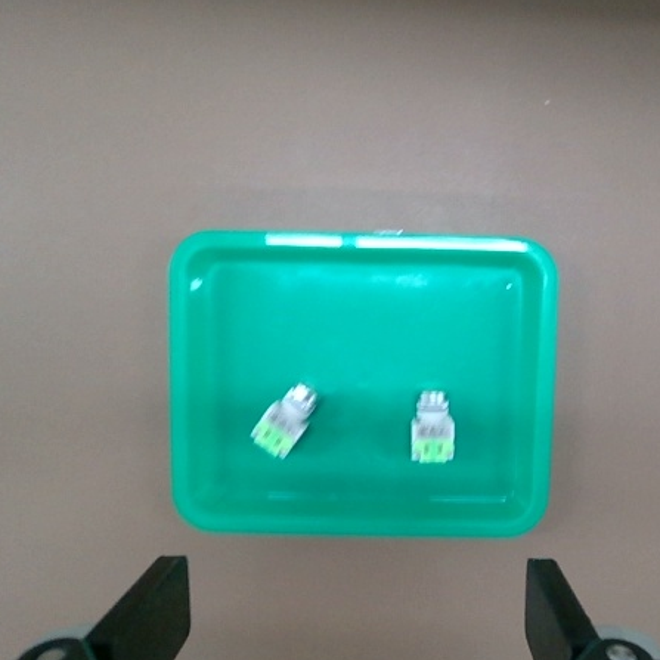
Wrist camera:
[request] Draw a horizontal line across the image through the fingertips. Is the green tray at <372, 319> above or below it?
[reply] above
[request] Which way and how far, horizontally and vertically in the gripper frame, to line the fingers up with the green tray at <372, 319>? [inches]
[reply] 0.4 to the left / 2.5 up
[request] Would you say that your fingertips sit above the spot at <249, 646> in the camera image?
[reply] yes
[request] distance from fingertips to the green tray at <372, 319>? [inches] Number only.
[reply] 14.3
